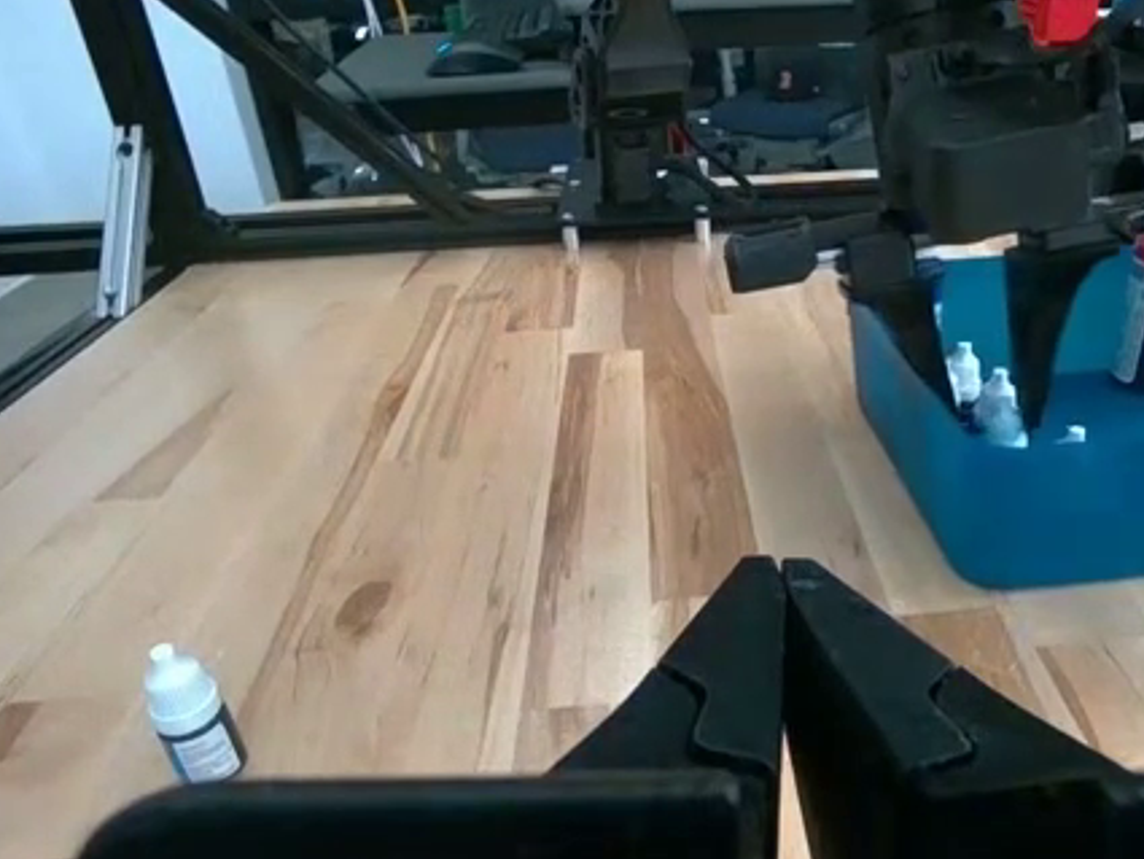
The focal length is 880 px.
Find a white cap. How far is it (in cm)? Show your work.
Pixel: (184, 704)
Opposite edges: (174, 647), (188, 729)
Span in the image = sqrt((188 - 174)^2 + (729 - 647)^2) = 83 px
Physical span: about 2.4 cm
Distance = focal length * physical span / span in the image = 880 * 2.4 / 83 = 25.4 cm
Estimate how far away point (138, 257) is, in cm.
64.2
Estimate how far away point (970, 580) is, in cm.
32.8
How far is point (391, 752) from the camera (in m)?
0.273
